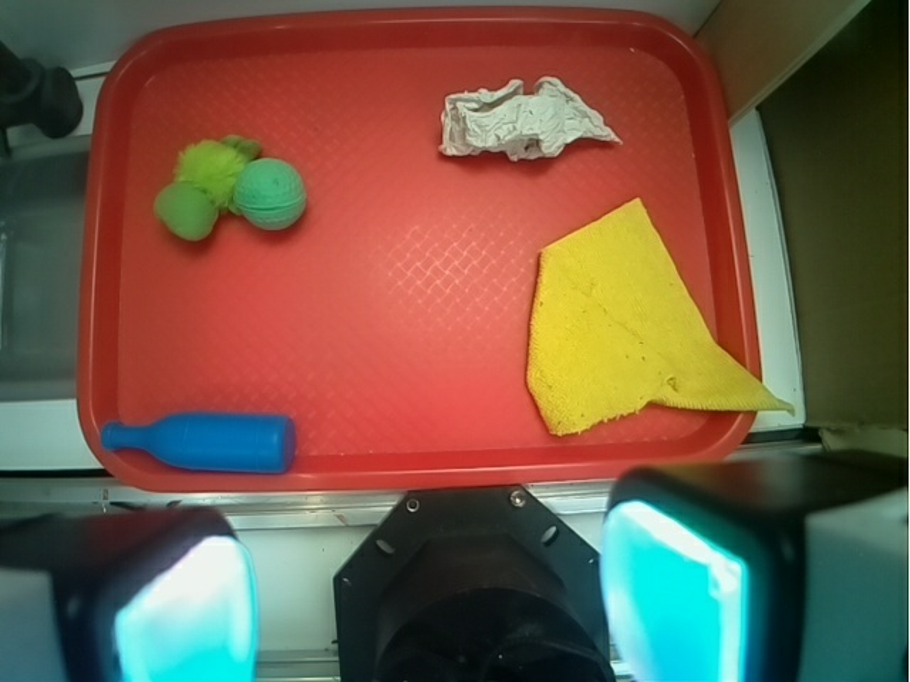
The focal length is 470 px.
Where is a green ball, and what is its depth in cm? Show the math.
Location: (270, 192)
Edge pixels: (238, 183), (305, 205)
Size in the image = √((305 - 238)² + (205 - 183)²) = 71 px
True size ≈ 3.9 cm
Distance = focal length · true size / size in the image = 470 · 3.9 / 71 = 25.8 cm
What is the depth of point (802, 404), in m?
0.289
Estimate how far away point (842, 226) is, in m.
0.251
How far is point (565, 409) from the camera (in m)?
0.276
